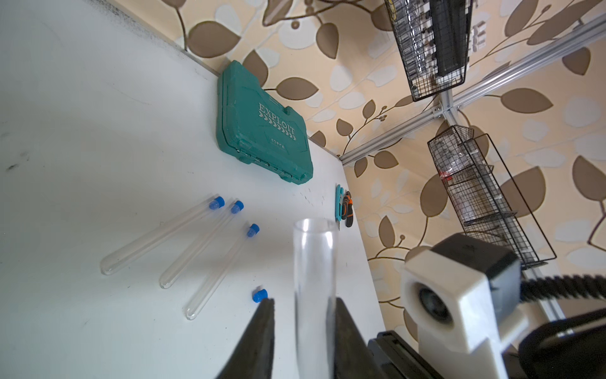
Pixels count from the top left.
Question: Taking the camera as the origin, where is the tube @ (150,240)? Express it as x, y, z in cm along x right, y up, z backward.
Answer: (-18.1, -5.7, -25.2)

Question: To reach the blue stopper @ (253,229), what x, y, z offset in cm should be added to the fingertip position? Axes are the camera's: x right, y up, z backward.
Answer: (-8.5, -1.5, -27.4)

